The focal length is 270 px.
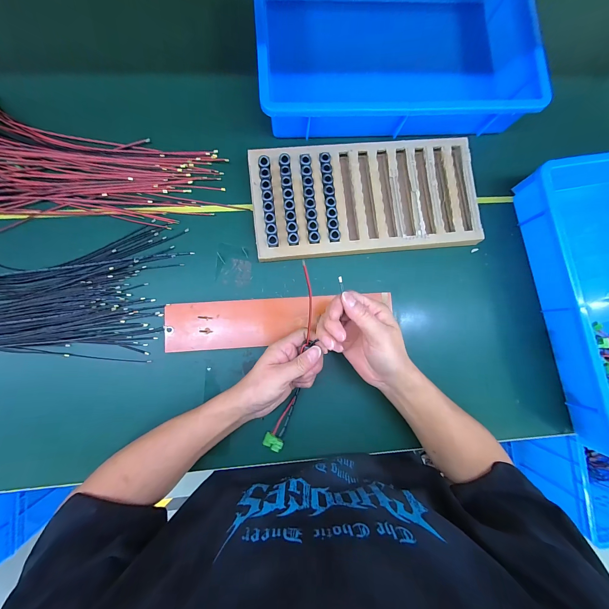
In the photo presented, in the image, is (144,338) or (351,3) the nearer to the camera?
(144,338)

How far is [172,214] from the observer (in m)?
0.43

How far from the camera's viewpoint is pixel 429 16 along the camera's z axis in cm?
49.3

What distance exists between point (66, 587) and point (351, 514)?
250 mm

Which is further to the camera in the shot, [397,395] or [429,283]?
[429,283]

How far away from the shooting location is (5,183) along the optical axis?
40.8cm

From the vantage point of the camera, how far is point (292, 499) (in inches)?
11.45

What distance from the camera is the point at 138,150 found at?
1.419ft

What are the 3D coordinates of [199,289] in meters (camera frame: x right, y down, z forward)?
(-0.162, -0.024, 0.422)

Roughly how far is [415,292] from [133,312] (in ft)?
1.43

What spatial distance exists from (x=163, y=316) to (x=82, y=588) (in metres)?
0.28

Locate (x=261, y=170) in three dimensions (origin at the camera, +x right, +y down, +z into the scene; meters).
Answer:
(-0.066, -0.205, 0.416)

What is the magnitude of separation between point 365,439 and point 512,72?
627 millimetres

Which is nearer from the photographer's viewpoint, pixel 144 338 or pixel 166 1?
pixel 144 338

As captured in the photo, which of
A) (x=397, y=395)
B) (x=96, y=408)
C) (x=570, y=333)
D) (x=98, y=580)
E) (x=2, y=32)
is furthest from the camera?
(x=96, y=408)

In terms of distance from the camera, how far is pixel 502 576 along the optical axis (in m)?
0.22

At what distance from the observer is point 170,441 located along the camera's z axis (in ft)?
1.10

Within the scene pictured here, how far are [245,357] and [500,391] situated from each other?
1.340ft

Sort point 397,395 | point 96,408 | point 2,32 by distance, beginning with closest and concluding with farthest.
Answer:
point 397,395 < point 2,32 < point 96,408

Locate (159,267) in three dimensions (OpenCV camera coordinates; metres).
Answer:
(-0.221, -0.056, 0.417)

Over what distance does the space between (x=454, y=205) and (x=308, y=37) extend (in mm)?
388

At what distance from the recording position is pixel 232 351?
41.3 centimetres

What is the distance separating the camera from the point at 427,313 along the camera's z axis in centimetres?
44.3
